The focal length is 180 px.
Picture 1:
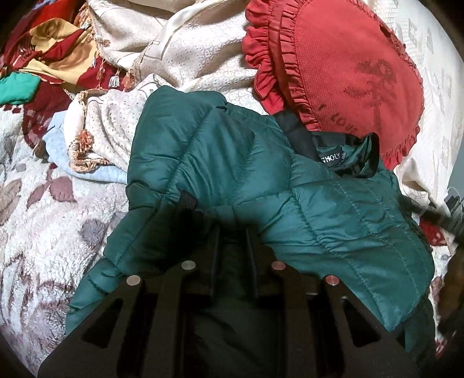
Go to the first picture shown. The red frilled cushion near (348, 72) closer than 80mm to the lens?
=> Nope.
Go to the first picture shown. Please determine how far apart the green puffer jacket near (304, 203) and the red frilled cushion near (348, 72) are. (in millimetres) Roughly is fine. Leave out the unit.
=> 210
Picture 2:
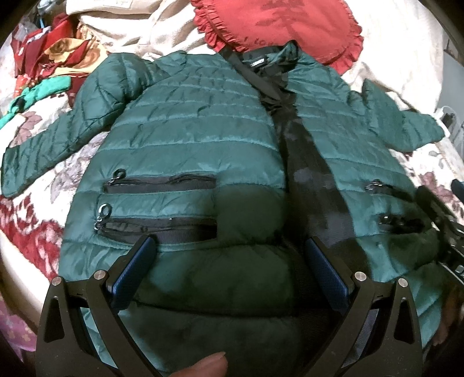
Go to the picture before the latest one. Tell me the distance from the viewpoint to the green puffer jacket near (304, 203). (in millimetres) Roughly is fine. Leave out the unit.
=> 128
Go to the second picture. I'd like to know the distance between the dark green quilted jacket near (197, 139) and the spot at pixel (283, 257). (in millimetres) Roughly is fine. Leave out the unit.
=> 134
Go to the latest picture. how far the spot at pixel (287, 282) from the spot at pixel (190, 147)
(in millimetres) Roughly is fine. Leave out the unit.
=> 141
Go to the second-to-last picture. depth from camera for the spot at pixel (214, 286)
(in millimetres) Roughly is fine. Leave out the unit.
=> 68
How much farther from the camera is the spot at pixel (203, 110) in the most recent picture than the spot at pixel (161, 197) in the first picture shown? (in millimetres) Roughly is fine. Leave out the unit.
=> 103
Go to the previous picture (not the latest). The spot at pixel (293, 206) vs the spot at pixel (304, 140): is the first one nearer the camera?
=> Yep.
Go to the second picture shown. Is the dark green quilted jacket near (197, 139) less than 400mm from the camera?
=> Yep.
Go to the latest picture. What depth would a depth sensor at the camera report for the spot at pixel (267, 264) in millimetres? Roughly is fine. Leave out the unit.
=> 94
